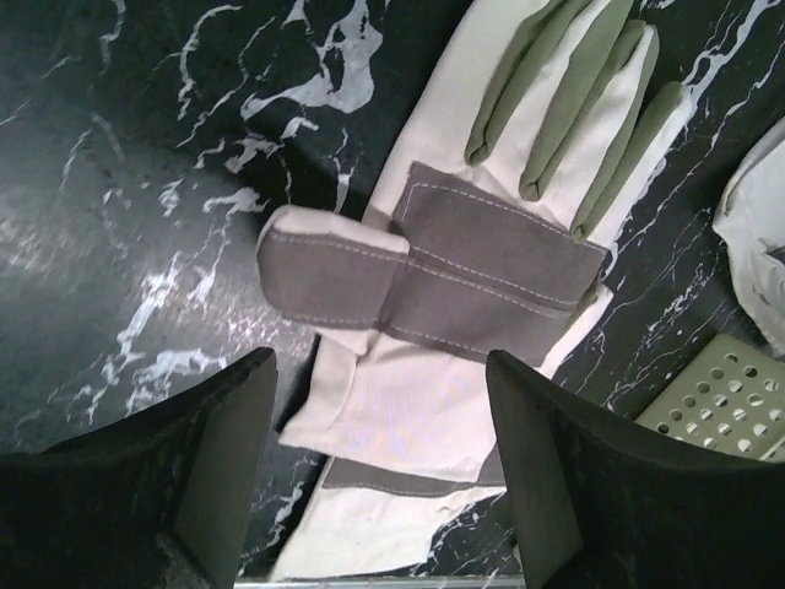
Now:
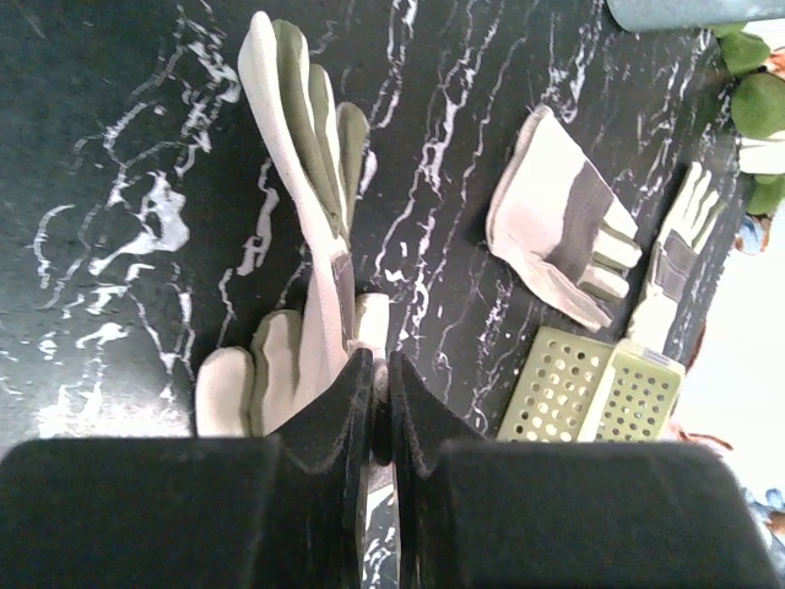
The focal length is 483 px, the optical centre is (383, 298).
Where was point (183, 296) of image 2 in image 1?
[342, 178]
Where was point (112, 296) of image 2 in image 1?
[258, 154]
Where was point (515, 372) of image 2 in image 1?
[667, 376]
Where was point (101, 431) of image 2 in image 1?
[206, 319]
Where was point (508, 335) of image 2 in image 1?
[680, 332]
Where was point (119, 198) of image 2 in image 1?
[301, 15]
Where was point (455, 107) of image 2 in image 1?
[767, 2]
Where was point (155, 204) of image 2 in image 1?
[343, 37]
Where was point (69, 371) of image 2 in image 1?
[187, 237]
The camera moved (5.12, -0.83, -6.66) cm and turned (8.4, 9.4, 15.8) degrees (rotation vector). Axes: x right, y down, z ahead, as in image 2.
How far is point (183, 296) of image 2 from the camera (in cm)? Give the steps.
Match in image 1: (342, 178)
Lens distortion: small
Corrected for the turn = (342, 178) rotated by (-8.4, -9.4, -15.8) degrees = (241, 274)
Parallax in x = 241 - 183 = 58 px
Pixels from centre = 241 - 383 = -142 px
Depth = (focal length * move right - pixels from centre * move ahead) / parallax = (483 * 5.12 - (-142) * (-6.66)) / 58 = (2472.96 - 945.72) / 58 = 1527.24 / 58 = 26.3 cm
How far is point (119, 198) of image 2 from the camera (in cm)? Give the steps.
Match in image 1: (301, 15)
Lens distortion: small
Corrected for the turn = (301, 15) rotated by (-8.4, -9.4, -15.8) degrees = (161, 133)
Parallax in y = 133 - 198 = -65 px
Pixels from centre = 133 - 298 = -165 px
Depth = (focal length * move down - pixels from centre * move ahead) / parallax = (483 * (-0.83) - (-165) * (-6.66)) / (-65) = (-400.89 - 1098.9) / (-65) = -1499.79 / (-65) = 23.1 cm
